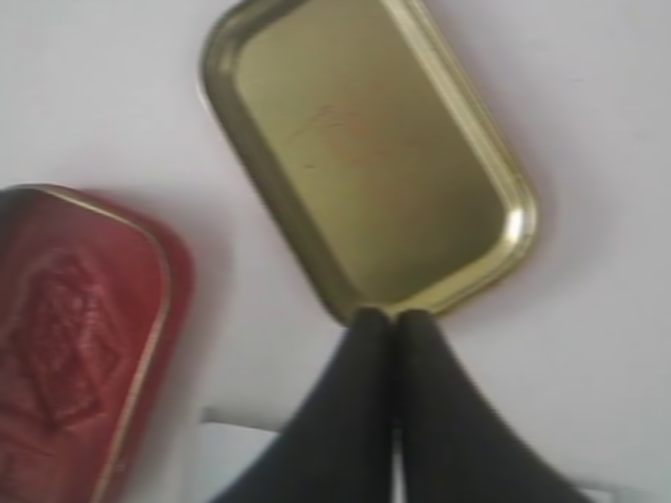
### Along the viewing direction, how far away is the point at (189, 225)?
28.5 centimeters.

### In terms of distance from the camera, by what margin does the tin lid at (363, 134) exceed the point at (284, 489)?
19.7 centimeters.

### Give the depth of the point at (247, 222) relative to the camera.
28.1 centimeters.

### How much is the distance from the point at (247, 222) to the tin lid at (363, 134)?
5.7 centimeters.

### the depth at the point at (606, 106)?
25.4 centimeters.

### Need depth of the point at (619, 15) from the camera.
25.3 centimeters.

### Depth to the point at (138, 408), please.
28.2 centimeters.

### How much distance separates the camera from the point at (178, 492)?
28.7 centimeters.

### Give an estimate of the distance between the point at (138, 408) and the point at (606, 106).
20.8 centimeters.

